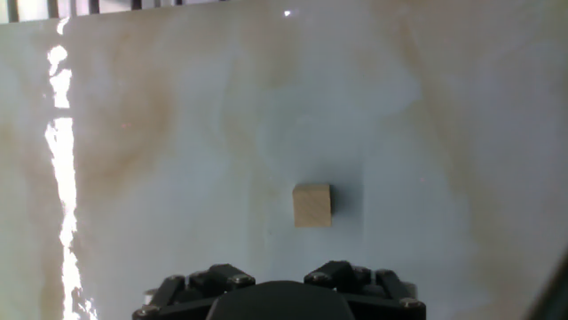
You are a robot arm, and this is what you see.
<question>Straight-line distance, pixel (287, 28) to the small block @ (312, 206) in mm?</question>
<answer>Approx. 153 millimetres.</answer>
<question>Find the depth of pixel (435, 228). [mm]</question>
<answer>Approx. 347 millimetres.</answer>
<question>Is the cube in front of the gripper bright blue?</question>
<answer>No, it's light brown.</answer>
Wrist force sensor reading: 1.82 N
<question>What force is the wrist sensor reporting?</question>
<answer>1.82 N</answer>
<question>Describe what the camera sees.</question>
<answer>A small wooden block sits on a shiny pale surface with brownish marbled patches. Black gripper fingers show at the bottom edge, and a bright streak of reflected light runs down the left side.</answer>
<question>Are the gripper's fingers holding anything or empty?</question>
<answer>Empty.</answer>
